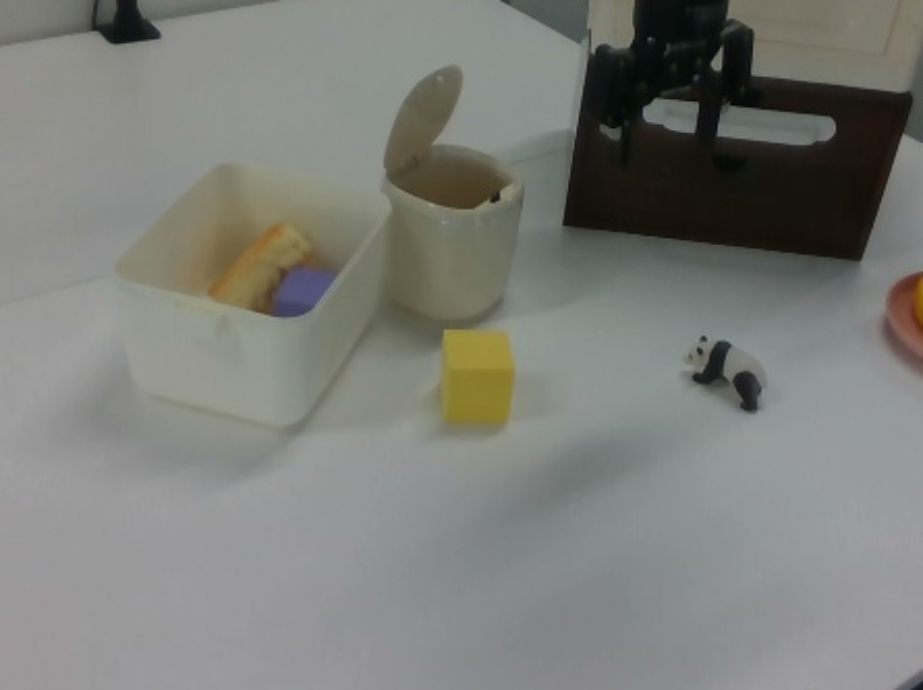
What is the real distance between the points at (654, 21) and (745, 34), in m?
0.099
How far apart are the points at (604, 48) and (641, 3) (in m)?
0.045
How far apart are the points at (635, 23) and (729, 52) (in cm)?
9.7
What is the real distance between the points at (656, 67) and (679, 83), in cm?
3.2
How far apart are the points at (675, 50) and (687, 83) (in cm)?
3.7
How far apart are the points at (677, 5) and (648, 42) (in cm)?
4.2
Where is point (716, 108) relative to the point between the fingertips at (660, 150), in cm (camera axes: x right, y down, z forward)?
4.6, -3.4, -0.9
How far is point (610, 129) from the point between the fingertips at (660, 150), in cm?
6.4
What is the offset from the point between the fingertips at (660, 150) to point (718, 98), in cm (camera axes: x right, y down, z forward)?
4.6, -4.2, -1.7
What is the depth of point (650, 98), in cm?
102.3
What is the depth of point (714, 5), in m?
0.979
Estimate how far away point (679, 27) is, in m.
0.982
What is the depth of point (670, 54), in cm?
101.7
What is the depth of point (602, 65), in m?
1.006
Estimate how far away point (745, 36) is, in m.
1.042
